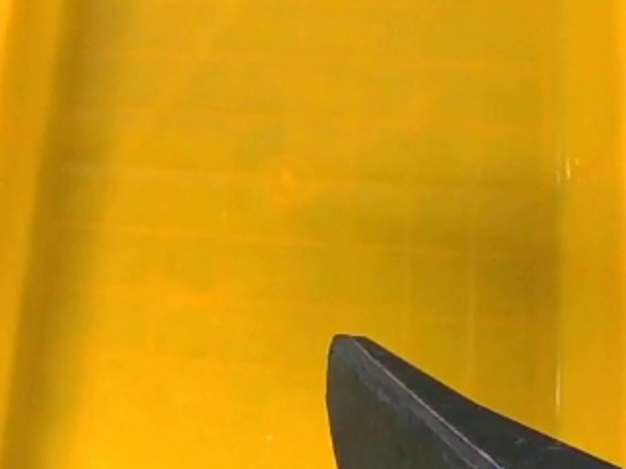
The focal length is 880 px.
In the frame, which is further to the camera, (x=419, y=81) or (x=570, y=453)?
(x=419, y=81)

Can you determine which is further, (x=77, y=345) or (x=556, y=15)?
(x=556, y=15)

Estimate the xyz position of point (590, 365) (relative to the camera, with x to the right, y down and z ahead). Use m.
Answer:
(0.095, 0.046, 0.335)

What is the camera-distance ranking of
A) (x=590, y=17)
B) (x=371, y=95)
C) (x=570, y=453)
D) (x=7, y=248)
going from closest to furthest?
1. (x=570, y=453)
2. (x=7, y=248)
3. (x=590, y=17)
4. (x=371, y=95)

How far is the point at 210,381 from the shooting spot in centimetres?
35.7

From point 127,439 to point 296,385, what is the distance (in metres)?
0.072

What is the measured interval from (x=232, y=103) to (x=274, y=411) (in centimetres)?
13.4

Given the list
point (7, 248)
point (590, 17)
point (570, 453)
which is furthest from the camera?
point (590, 17)

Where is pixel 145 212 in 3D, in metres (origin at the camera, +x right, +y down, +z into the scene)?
(-0.073, -0.010, 0.372)

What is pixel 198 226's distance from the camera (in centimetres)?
37.2

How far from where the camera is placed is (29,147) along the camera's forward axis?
1.170 feet

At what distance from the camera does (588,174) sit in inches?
13.90

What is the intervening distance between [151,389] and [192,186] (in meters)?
0.088

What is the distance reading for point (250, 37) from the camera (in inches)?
15.51

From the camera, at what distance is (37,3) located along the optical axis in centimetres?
35.4

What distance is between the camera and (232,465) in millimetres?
349

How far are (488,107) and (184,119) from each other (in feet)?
0.420

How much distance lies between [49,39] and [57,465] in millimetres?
184

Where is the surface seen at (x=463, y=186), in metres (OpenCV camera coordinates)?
(0.059, -0.020, 0.381)

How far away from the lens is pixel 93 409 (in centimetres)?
35.2

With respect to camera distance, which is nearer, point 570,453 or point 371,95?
point 570,453

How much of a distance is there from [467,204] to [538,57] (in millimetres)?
71

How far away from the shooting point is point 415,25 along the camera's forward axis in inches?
15.66
